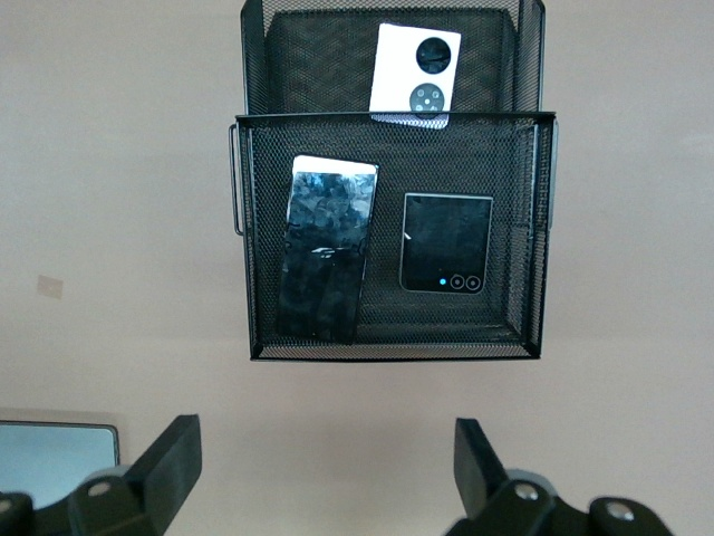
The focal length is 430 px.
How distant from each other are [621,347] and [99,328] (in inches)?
24.98

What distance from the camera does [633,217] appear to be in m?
0.492

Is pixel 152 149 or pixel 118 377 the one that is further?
pixel 118 377

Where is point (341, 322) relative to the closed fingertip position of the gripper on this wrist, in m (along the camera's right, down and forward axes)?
(-0.005, -0.013, 0.226)

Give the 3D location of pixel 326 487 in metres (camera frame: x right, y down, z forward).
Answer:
(-0.043, 0.280, 0.552)

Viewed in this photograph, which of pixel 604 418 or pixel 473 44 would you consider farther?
pixel 604 418

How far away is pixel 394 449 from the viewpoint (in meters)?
0.543

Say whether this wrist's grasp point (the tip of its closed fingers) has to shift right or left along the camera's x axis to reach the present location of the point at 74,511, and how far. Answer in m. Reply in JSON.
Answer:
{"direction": "left", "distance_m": 0.055}

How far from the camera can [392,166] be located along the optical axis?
0.481 m

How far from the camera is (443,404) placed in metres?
0.533

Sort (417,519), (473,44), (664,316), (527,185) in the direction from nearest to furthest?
(527,185) → (473,44) → (664,316) → (417,519)

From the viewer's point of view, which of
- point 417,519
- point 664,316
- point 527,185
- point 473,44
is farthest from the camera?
point 417,519

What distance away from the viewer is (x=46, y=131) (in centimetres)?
48.6

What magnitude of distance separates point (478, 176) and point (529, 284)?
15.7cm

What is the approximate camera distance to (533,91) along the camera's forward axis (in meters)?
0.363

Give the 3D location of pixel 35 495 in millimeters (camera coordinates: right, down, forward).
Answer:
(-423, 294, 558)

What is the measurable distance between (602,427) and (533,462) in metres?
0.096

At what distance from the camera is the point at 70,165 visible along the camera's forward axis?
492mm

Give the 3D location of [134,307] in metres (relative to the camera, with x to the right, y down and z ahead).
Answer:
(-0.272, 0.046, 0.518)

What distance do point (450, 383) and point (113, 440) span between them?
0.431m

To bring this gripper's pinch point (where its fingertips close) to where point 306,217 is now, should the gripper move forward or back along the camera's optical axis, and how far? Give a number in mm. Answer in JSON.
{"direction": "forward", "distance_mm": 214}

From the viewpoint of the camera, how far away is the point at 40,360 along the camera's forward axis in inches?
20.89

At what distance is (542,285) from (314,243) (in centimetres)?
19.7

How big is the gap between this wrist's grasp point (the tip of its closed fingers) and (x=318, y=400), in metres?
0.386

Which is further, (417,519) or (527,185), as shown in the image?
(417,519)

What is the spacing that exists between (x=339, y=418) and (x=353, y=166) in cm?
32.0

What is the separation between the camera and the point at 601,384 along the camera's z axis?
0.525 m
